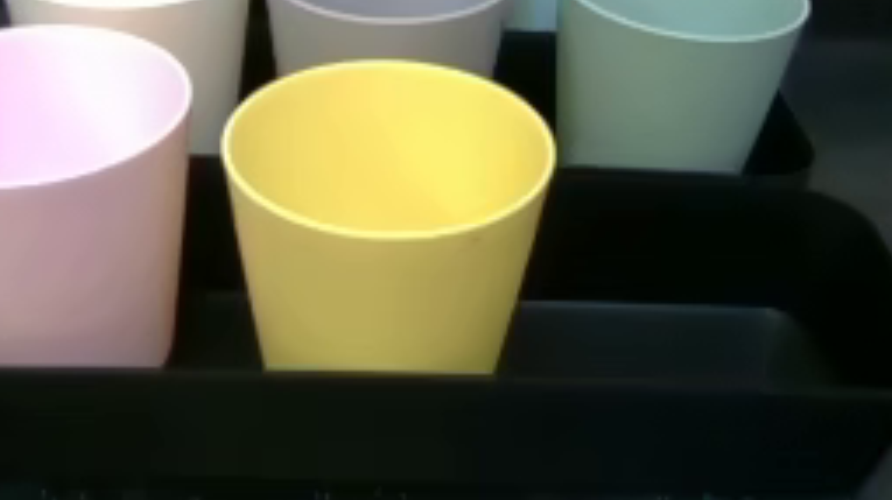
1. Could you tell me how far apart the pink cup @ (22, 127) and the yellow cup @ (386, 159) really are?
0.092 m
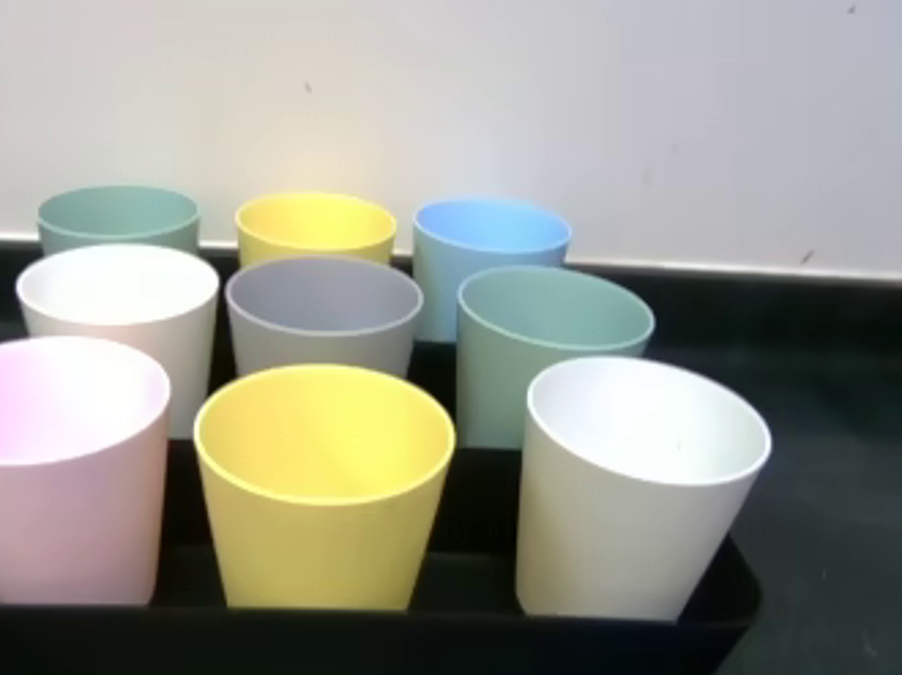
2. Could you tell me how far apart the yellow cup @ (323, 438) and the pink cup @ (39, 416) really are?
0.091 m
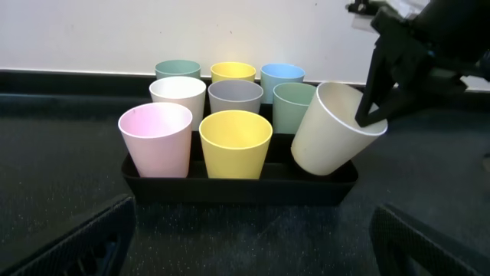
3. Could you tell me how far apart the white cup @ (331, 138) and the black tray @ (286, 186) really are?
0.068 m
